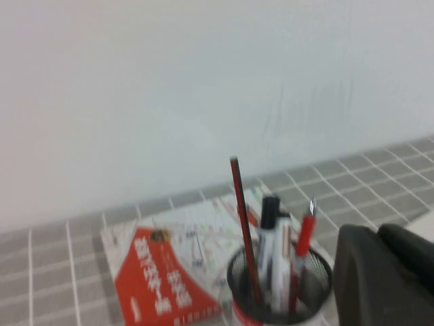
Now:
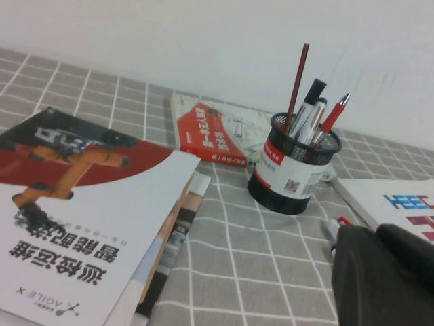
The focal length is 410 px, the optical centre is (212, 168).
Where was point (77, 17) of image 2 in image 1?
out of view
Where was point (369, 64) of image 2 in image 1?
[315, 87]
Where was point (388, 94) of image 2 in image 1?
[351, 106]
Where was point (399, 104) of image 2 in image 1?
[367, 110]
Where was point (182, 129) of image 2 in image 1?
[123, 296]
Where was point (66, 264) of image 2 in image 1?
out of view
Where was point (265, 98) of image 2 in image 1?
[214, 171]
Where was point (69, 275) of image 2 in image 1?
out of view
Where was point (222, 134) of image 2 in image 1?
[177, 272]
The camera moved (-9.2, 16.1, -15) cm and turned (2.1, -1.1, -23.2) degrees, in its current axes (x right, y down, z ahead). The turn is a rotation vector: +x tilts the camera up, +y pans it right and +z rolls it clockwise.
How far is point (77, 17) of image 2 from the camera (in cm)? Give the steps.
Same point in image 1: out of view, so can't triangulate
Estimated depth ~ 67.0 cm
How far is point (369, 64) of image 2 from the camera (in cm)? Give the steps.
Same point in image 1: (315, 87)
Lens distortion: small
Without the rotation = (315, 87) rotated by (-2.1, 1.1, 23.2) degrees = (343, 150)
Disparity in y = 150 - 64 = 86 px
Pixels from centre = 150 - 168 = -18 px
Depth = (focal length * move down - pixels from centre * move ahead) / disparity = (410 * 16.1 - (-18) * (-15)) / 86 = (6601 - 270) / 86 = 6331 / 86 = 73.6 cm
